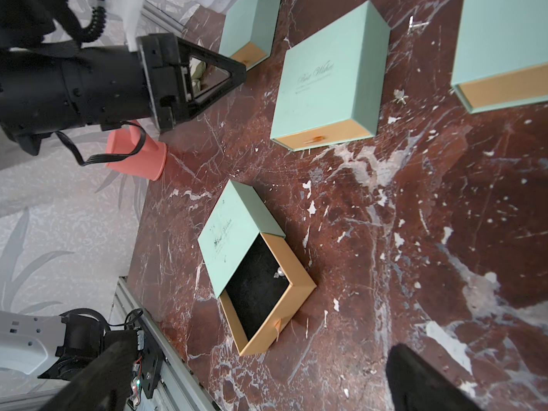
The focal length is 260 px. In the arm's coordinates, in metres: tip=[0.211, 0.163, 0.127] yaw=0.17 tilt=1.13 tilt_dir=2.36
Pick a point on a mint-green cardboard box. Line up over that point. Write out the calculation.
Mint-green cardboard box: pixel (250, 20)
Spot straight below the gripper: (404, 338)
Offset right in the picture ~ -0.110 m
Offset up in the picture ~ 0.350 m
Picture right, in the arm's axes = (cos(yaw), sin(yaw)) = (cos(0.17), sin(0.17)) = (0.986, 0.169)
Picture up, in the arm's axes = (-sin(yaw), cos(yaw)) = (-0.169, 0.986)
Move = offset right * picture right + offset up * picture up = -0.110 * (0.986, 0.169) + 0.350 * (-0.169, 0.986) = (-0.168, 0.327) m
Goal = tip + move = (0.211, 0.163) + (-0.168, 0.327) = (0.043, 0.490) m
Length of the move = sqrt((-0.168)**2 + 0.327**2) = 0.368 m
Lined up before the move (within 0.02 m)? 0.368 >= 0.02, so no
